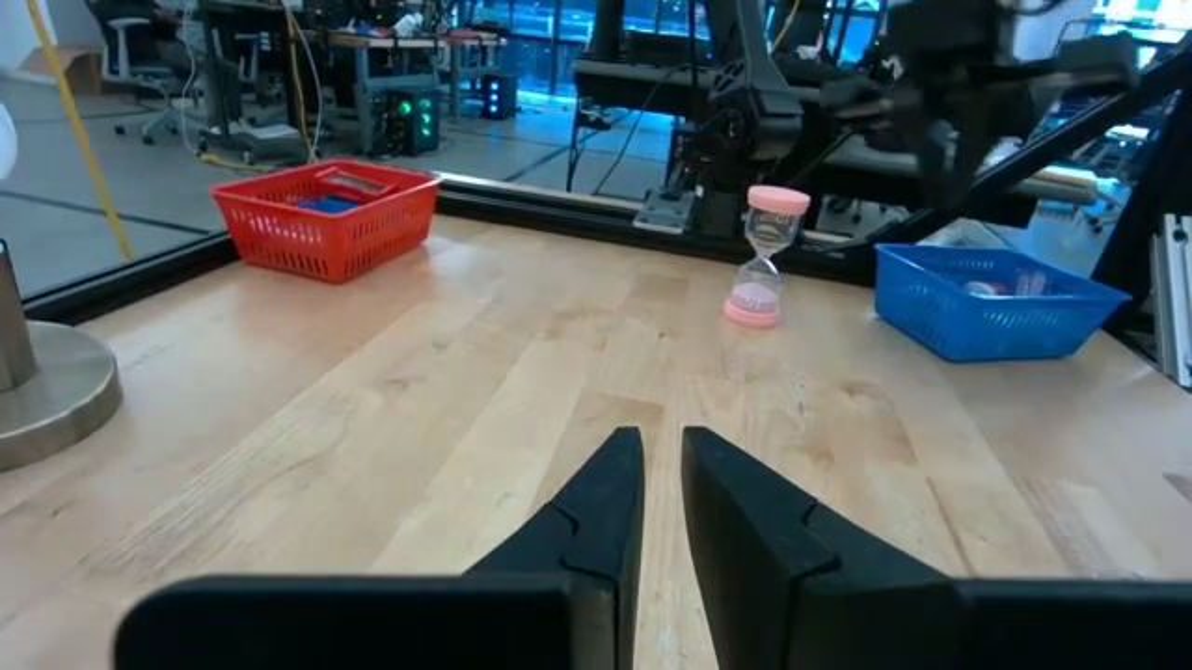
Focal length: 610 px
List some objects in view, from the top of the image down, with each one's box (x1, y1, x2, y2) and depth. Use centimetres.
office chair: [101, 19, 186, 145], 361.1 cm
black computer tower: [481, 74, 518, 119], 485.4 cm
black computer tower: [399, 87, 440, 156], 417.7 cm
red plastic basket: [212, 160, 440, 283], 41.4 cm
round metal stand: [0, 242, 123, 473], 27.0 cm
blue plastic basket: [875, 244, 1129, 363], 45.0 cm

